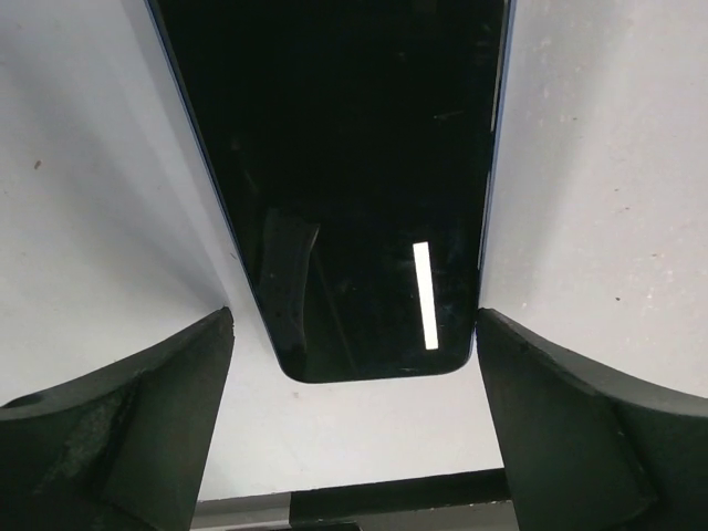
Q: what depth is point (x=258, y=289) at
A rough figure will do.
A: Maybe 14 cm.
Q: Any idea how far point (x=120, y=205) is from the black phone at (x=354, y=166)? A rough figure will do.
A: Somewhere around 7 cm.
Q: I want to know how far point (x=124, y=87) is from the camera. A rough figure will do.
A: Close to 10 cm.
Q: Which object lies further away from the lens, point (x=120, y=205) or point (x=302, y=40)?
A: Point (x=120, y=205) is the farther one.
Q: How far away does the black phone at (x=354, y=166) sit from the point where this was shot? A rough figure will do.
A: Around 11 cm.
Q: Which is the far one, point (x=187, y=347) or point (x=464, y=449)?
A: Farther: point (x=464, y=449)
